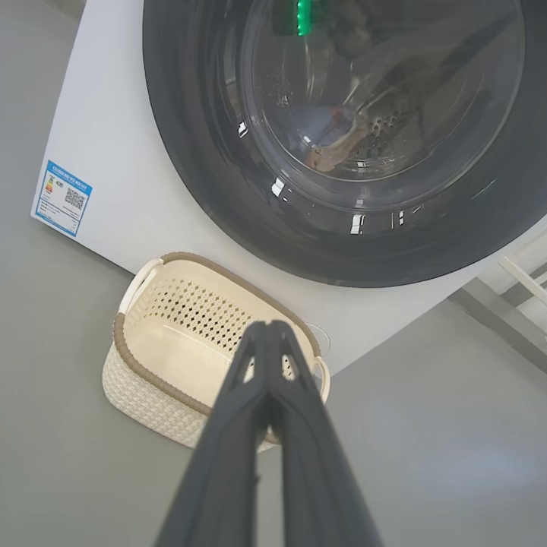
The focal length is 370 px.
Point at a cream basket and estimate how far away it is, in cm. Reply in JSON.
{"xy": [192, 305], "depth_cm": 59.0}
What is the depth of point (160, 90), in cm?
39.6
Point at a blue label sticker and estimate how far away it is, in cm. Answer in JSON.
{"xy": [64, 192], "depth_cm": 52.6}
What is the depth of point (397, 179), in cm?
46.8
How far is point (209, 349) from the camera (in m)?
0.623
